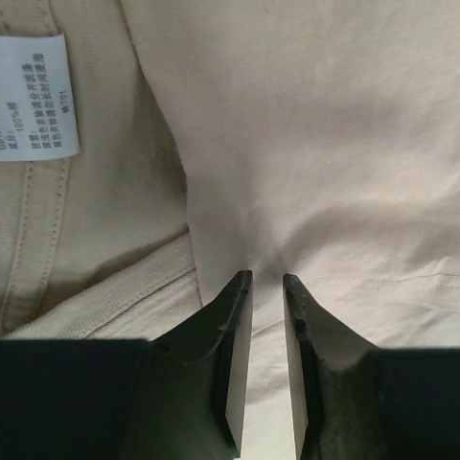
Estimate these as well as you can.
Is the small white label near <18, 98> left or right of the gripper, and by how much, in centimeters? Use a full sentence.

Measured left/right from the fingertips, the small white label near <18, 98> sits 5.6 cm left.

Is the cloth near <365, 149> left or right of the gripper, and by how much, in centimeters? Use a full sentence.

Measured left/right from the fingertips, the cloth near <365, 149> sits 3.6 cm right.

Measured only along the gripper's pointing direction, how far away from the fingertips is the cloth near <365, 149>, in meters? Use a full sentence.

The forward distance from the fingertips along the tool axis to the cloth near <365, 149> is 0.030 m.

